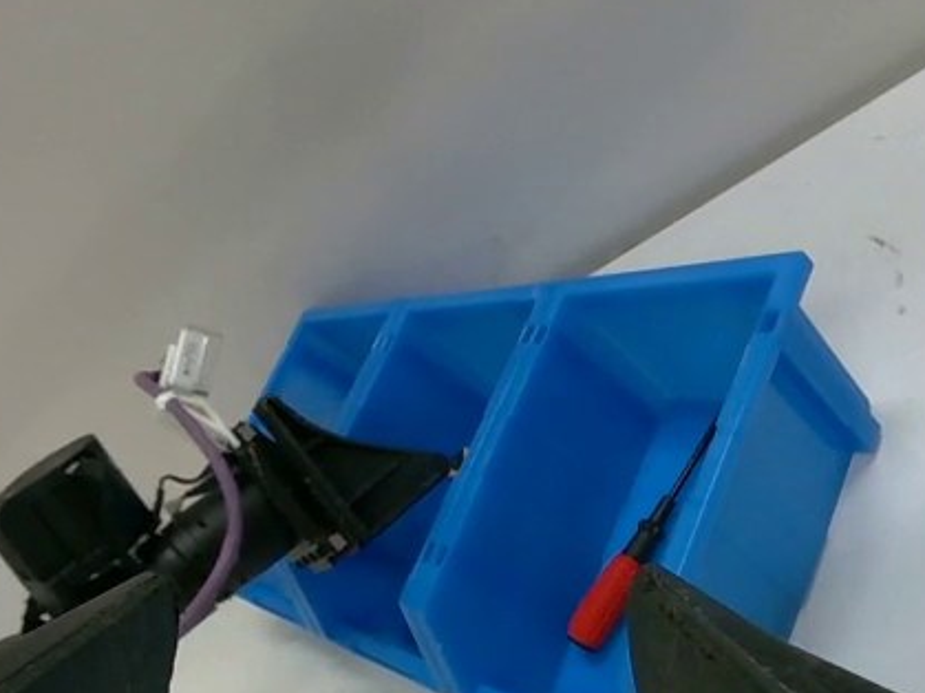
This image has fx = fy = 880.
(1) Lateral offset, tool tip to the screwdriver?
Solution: About 95 mm to the right, I think.
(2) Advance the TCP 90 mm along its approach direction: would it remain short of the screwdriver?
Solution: Yes
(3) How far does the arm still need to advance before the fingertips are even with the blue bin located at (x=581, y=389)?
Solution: Approx. 269 mm.
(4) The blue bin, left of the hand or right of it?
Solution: Right for the blue bin.
